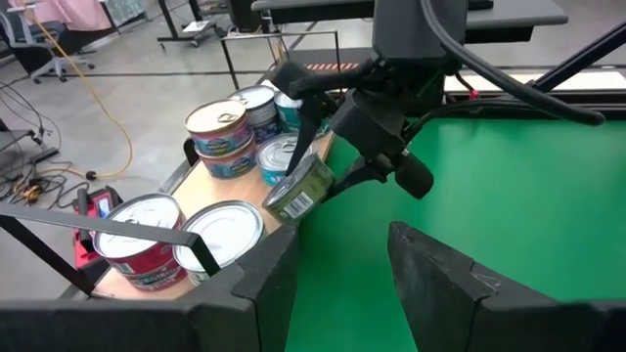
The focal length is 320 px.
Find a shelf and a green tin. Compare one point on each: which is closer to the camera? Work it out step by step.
Shelf: at (210, 186), depth ~ 45.3 cm
Green tin: at (298, 189), depth ~ 31.9 cm
Depths: 31.9 < 45.3
Answer: green tin
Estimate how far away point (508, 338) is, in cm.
5.0
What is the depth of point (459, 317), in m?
0.06
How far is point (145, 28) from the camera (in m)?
5.04
